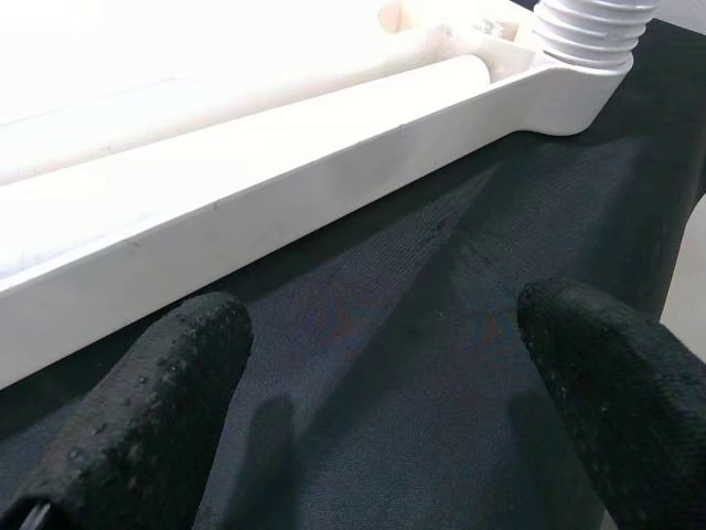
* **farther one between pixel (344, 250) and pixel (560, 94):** pixel (560, 94)
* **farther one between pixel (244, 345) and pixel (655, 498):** pixel (244, 345)
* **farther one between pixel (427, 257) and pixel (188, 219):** pixel (427, 257)
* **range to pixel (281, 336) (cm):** 15
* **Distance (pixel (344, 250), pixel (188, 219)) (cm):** 7
